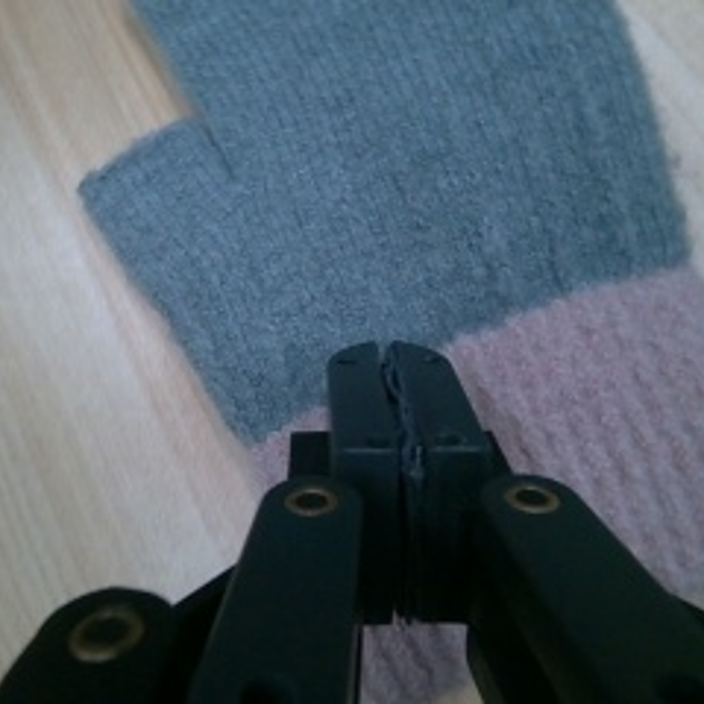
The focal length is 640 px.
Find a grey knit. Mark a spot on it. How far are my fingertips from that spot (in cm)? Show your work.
Where the fingertips would meet: pixel (380, 400), depth ≈ 11.2 cm
Grey knit: pixel (406, 180), depth ≈ 11.5 cm
Ahead = object depth − fingertip depth = 11.5 − 11.2 = 0.3 cm
Right of the fingertips ≈ 0.5 cm
Down from the fingertips ≈ -4.0 cm
Total distance = √(ahead² + right² + down²) = √(0.3² + 0.5² + (-4.0)²) = 4.0 cm
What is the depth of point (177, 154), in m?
0.132
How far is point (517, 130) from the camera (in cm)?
10.4
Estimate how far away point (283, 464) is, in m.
0.110
